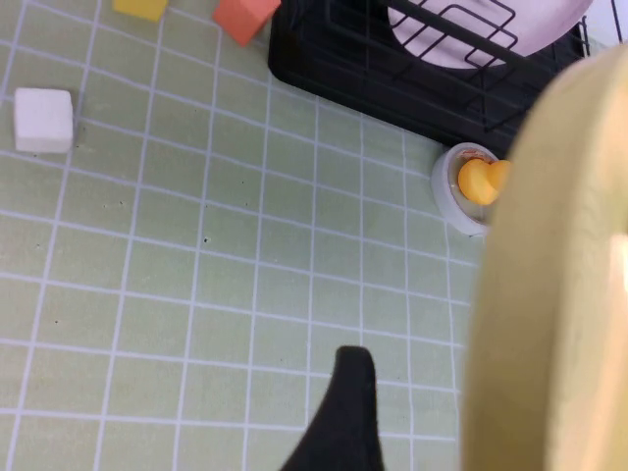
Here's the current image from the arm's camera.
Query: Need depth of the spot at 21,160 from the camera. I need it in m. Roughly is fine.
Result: The spot at 21,160 sits about 0.41m away.
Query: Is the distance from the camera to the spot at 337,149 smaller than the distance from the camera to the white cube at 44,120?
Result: no
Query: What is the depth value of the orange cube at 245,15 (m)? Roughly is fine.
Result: The camera is 0.51m from the orange cube at 245,15.
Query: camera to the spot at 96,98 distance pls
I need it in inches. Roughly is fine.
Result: 18in.
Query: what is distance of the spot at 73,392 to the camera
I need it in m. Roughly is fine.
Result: Roughly 0.38m.
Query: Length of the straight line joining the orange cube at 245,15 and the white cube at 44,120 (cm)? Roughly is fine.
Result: Roughly 20cm in a straight line.
